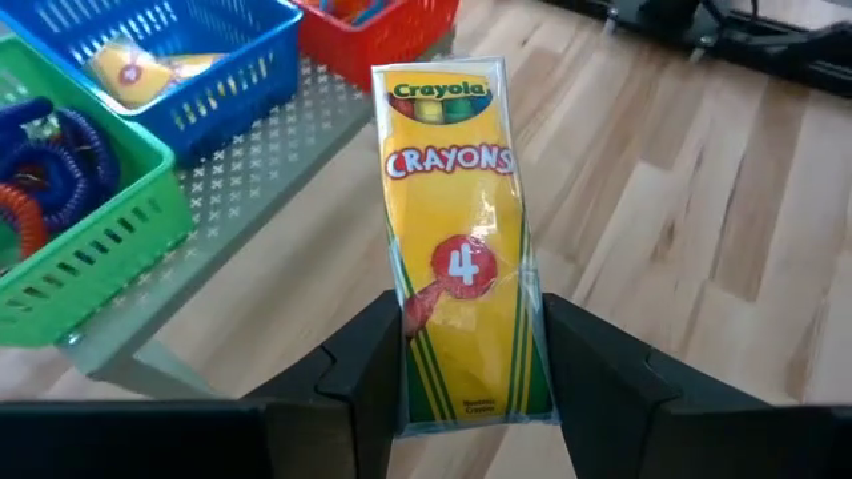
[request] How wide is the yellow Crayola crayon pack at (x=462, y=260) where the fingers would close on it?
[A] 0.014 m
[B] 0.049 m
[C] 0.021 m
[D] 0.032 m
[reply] [D]
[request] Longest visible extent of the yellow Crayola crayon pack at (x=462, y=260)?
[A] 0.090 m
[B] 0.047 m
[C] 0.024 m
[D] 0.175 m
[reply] [A]
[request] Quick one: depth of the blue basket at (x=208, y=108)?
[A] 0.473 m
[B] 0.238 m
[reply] [B]
